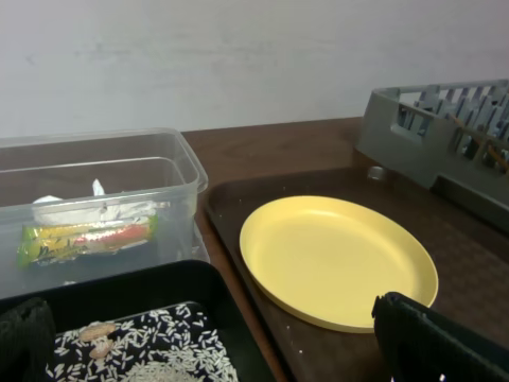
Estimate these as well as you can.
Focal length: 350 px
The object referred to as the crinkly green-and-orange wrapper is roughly 3.9 inches long.
